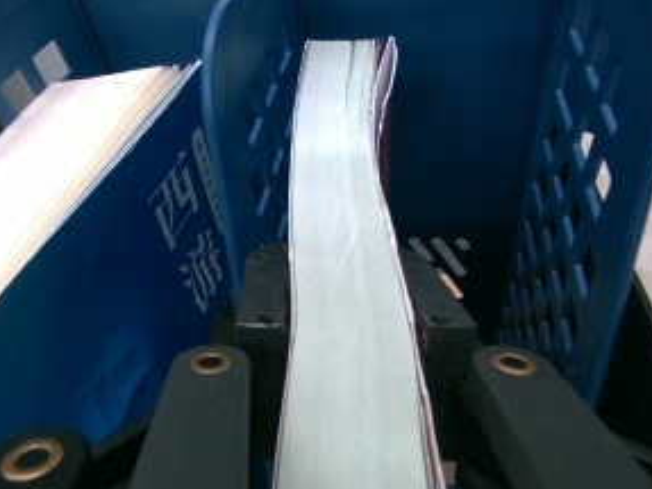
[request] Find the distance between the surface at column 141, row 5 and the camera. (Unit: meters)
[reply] 0.171 m
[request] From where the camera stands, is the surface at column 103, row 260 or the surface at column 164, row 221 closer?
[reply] the surface at column 103, row 260
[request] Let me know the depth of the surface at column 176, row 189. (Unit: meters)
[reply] 0.153 m
